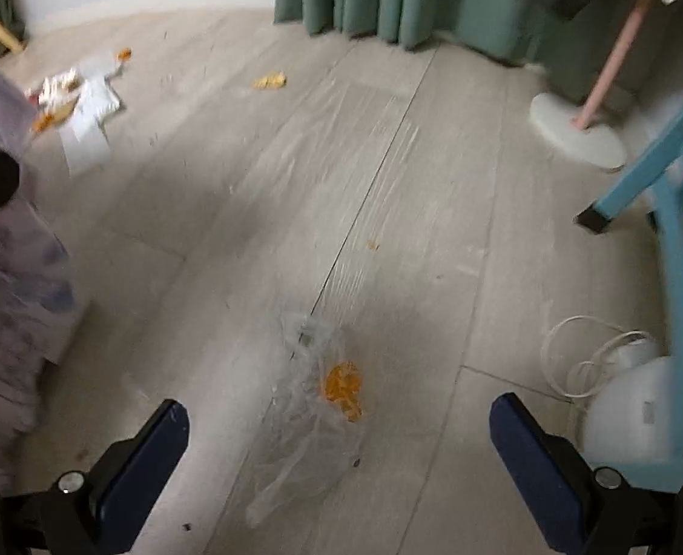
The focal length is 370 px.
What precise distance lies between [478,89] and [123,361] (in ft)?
2.713

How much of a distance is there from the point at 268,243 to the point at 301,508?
0.318 m

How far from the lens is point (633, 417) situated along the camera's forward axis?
0.243m

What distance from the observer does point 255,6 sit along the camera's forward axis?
871mm

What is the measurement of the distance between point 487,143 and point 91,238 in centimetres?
67.9

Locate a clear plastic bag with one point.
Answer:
(303, 422)

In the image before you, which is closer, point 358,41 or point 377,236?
point 377,236

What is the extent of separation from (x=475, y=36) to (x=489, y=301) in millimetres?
702

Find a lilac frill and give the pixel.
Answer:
(8, 288)

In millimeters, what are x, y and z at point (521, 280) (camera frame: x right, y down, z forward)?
(247, 1, 466)

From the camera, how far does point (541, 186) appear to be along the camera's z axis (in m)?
0.562

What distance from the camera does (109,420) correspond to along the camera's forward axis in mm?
342

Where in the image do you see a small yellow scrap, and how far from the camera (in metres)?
(269, 80), 0.660 metres

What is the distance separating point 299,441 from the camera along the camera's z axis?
35.3cm

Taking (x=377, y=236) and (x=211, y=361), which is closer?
(x=211, y=361)

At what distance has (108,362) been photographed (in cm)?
37.6

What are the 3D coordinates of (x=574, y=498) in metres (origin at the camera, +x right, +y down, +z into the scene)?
(0.056, 0.051, 0.063)

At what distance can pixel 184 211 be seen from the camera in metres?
0.489

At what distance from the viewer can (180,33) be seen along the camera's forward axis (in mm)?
801

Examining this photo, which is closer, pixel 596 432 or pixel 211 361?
pixel 596 432
